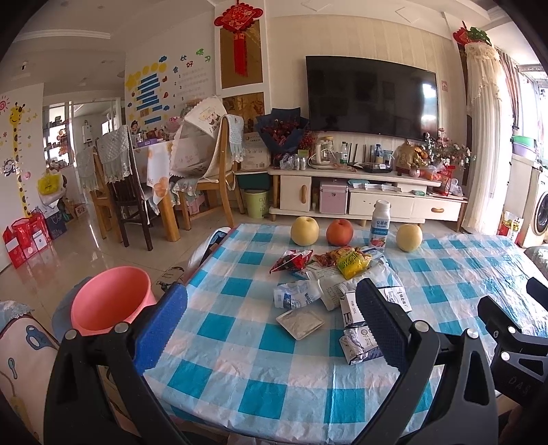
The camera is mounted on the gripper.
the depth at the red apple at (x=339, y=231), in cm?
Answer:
about 54.0cm
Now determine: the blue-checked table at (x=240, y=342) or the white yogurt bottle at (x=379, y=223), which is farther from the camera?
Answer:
the white yogurt bottle
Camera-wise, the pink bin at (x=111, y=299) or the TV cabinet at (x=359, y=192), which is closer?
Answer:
the pink bin
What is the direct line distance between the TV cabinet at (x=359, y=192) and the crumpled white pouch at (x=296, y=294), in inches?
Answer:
about 52.6in
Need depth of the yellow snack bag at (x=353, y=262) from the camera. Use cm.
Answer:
about 40.0cm
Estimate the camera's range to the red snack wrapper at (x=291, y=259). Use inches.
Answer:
about 17.3in
